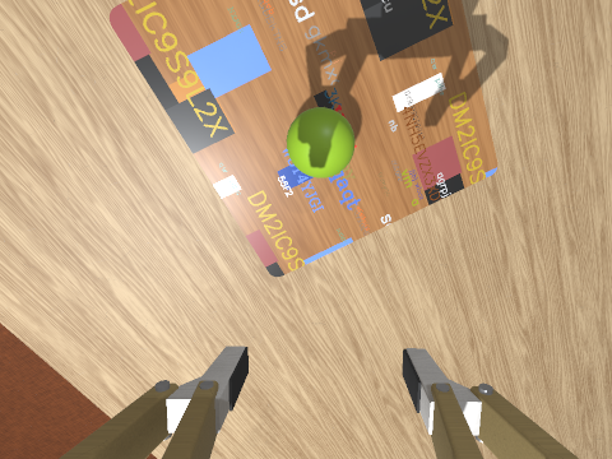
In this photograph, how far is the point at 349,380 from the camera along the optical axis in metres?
0.44

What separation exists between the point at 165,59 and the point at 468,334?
0.45m

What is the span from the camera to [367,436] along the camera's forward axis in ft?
1.60

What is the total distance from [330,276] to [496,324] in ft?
0.79

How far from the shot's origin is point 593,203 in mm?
370

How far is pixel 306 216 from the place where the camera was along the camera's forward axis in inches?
13.59

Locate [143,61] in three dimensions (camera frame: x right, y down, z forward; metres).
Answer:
(-0.127, -0.133, 0.282)

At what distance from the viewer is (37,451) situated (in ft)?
4.74

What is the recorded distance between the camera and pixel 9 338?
1.23 meters

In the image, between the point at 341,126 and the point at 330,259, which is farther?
the point at 330,259

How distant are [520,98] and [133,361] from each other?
1.611ft

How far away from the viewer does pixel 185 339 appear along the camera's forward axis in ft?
1.28

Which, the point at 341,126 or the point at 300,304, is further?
the point at 300,304

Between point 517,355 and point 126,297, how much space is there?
49.8 centimetres

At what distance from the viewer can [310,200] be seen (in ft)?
1.11

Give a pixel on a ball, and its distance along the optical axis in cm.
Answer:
(320, 142), 26.1 cm

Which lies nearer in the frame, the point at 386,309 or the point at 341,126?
the point at 341,126

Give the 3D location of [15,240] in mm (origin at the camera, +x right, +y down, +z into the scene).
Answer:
(-259, 10, 331)
